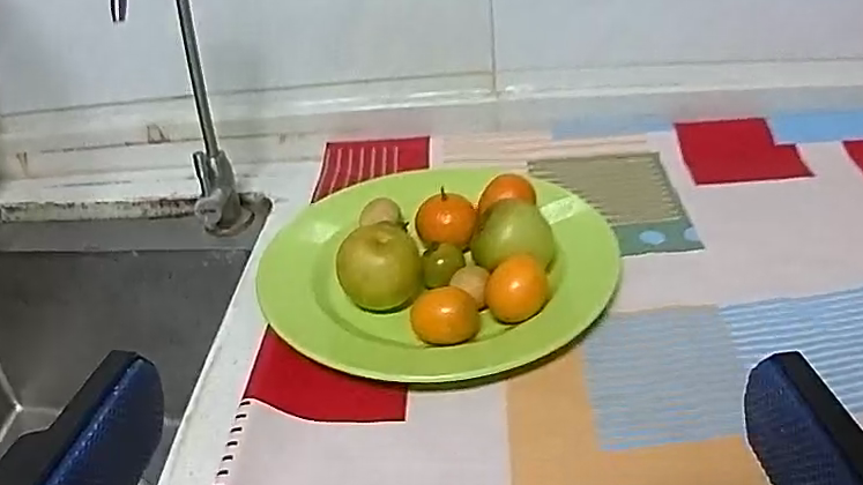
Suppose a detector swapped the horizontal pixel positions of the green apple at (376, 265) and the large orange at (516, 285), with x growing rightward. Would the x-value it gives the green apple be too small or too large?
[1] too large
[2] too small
[1]
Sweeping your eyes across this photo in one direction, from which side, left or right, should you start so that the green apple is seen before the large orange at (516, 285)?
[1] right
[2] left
[2]
